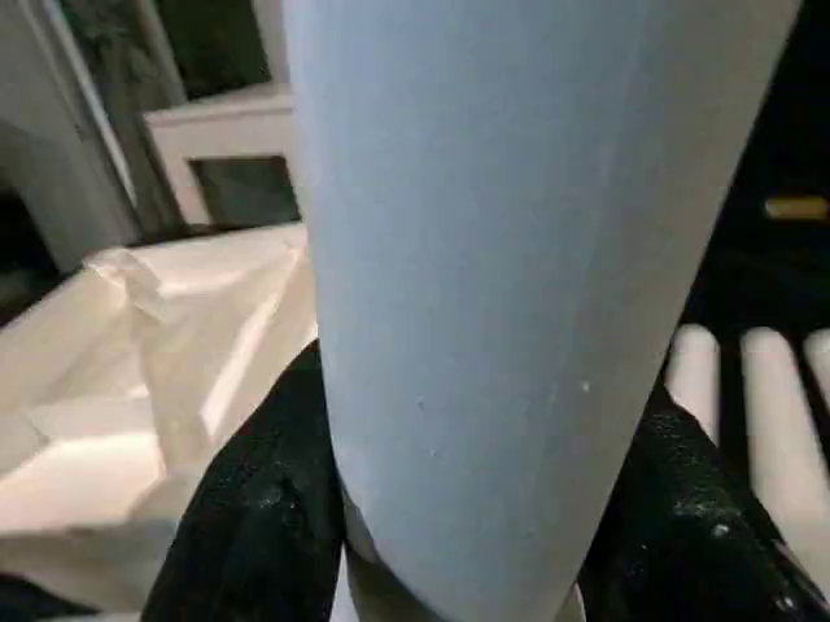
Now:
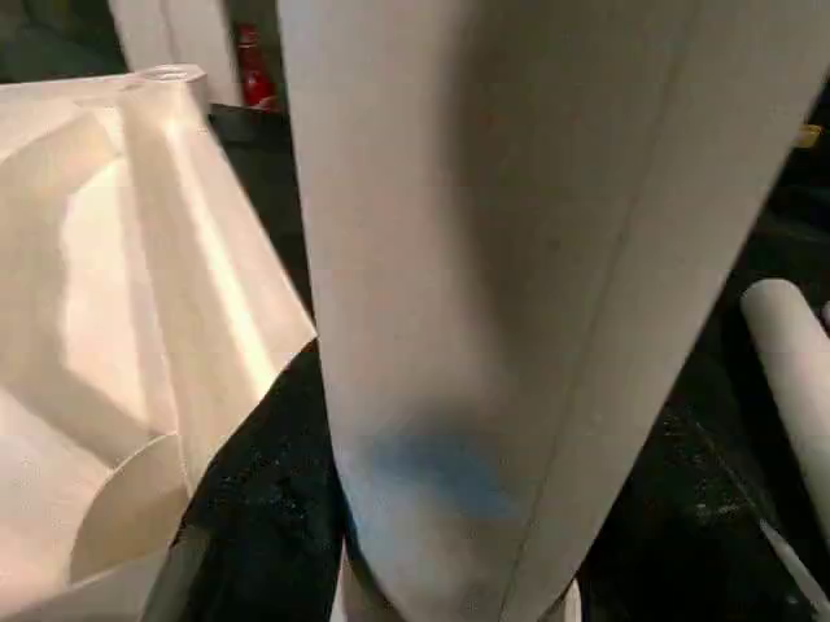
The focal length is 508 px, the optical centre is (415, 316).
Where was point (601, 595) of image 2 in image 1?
on the gripper
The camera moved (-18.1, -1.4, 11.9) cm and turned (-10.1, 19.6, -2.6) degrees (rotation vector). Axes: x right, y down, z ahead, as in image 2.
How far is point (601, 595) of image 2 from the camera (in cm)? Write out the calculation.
Match in image 1: it moves with the camera, so can't triangulate
Depth by eye: about 7.5 cm
